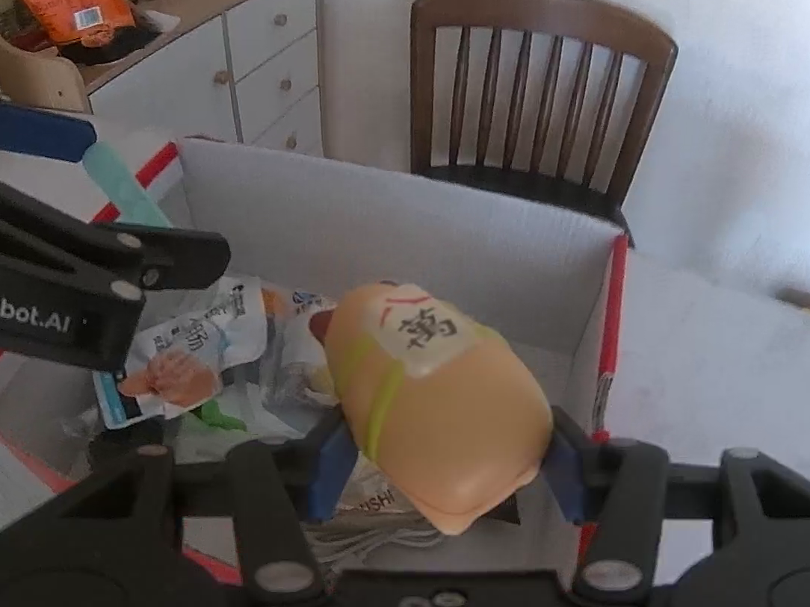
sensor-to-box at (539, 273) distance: 30.9 cm.
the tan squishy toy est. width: 4.0 cm.
